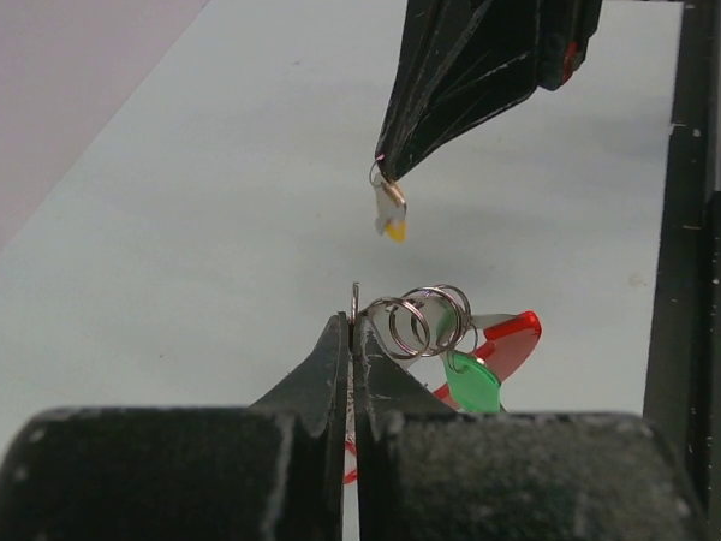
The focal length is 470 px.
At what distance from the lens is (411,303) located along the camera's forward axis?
0.19m

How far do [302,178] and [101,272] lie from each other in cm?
23.9

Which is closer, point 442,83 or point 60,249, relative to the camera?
point 442,83

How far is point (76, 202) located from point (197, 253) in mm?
186

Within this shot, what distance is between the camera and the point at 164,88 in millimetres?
663

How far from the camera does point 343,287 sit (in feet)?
1.48

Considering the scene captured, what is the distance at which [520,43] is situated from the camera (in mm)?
210

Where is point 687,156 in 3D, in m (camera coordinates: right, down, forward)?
(0.318, -0.110, 0.454)

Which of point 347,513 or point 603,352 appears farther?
point 603,352

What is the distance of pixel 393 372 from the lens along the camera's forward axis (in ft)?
0.32

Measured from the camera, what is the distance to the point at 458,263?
441 mm

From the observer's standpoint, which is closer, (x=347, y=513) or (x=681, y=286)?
(x=347, y=513)

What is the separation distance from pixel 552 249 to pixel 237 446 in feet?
1.44

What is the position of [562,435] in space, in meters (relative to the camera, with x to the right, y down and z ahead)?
(0.015, 0.012, 0.034)

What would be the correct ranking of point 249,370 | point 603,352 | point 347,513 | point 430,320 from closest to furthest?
point 347,513, point 430,320, point 603,352, point 249,370

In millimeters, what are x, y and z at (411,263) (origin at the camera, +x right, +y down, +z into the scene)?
(49, -6, 450)

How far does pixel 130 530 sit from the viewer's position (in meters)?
0.03

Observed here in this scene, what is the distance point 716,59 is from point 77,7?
710 mm

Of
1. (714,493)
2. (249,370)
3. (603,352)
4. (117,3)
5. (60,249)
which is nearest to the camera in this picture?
(714,493)

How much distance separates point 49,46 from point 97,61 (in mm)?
62

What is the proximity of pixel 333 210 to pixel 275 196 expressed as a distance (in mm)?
71

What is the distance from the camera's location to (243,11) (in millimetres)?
738

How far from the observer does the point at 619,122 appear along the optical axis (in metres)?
0.49
